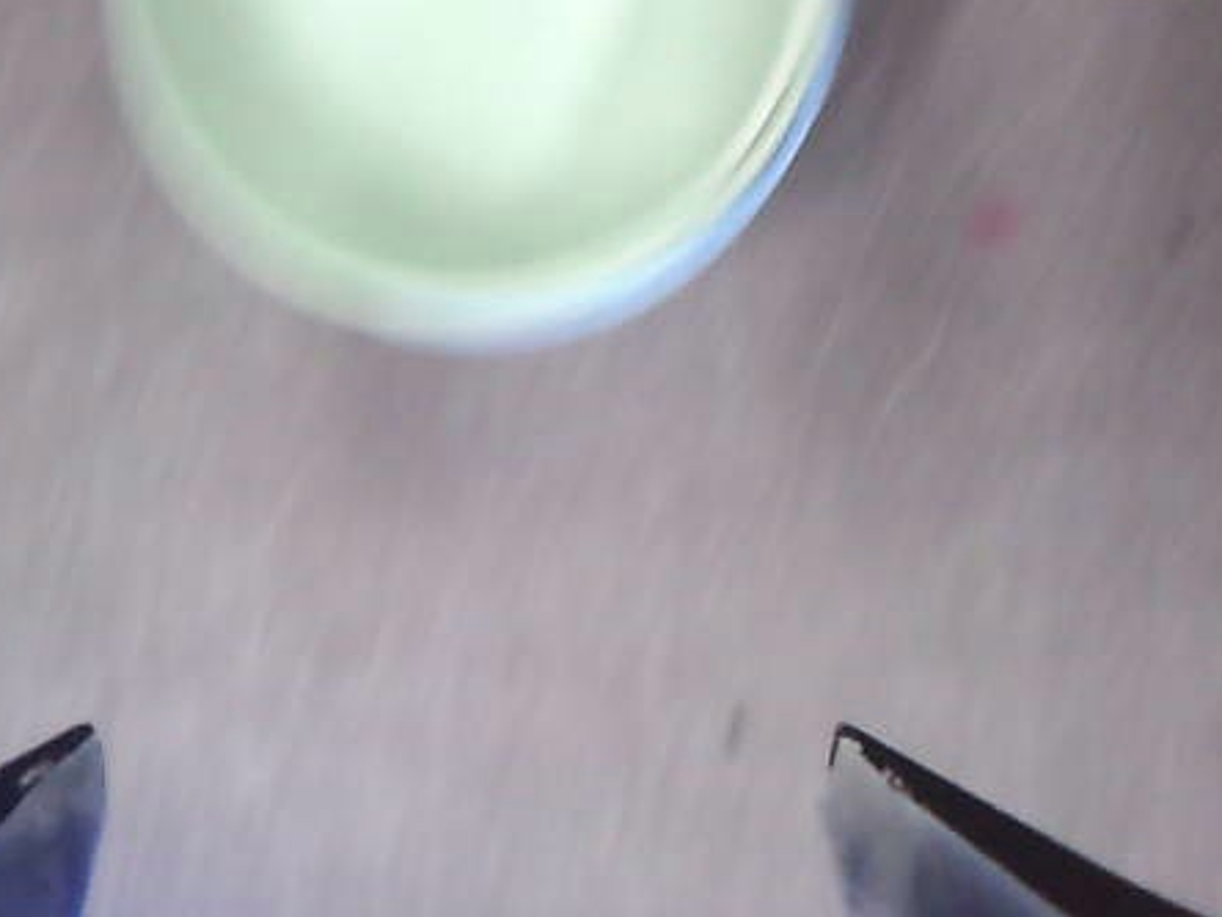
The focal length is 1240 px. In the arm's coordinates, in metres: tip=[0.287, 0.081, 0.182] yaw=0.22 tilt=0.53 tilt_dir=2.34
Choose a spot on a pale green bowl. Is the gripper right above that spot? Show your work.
Pale green bowl: pixel (449, 95)
Going straight down, the gripper lands at: (671, 683)
Error right in the image ≈ -0.053 m
Error up in the image ≈ 0.144 m
Image right, in the arm's axes = (cos(yaw), sin(yaw)) = (cos(0.22), sin(0.22)) = (0.976, 0.218)
Image up, in the arm's axes = (-sin(yaw), cos(yaw)) = (-0.218, 0.976)
Move = error right × image right + error up × image up = -0.053 × (0.976, 0.218) + 0.144 × (-0.218, 0.976) = (-0.083, 0.129) m
Goal = tip + move = (0.287, 0.081) + (-0.083, 0.129) = (0.204, 0.210) m
Distance to move = √((-0.083)² + 0.129²) = 0.153 m
Lined up (within 0.02 m)? 0.153 ≥ 0.02, so no
